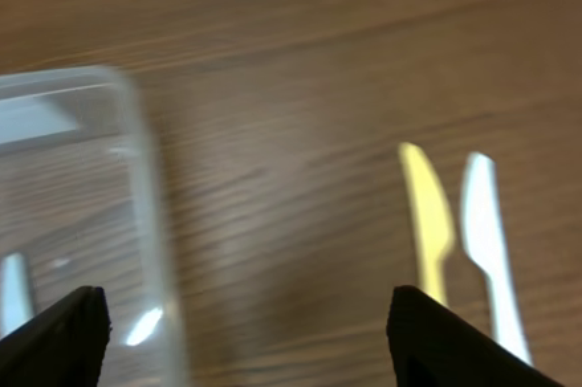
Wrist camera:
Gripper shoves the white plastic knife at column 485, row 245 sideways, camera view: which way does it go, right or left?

right

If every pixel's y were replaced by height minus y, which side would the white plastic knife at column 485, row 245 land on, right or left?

right

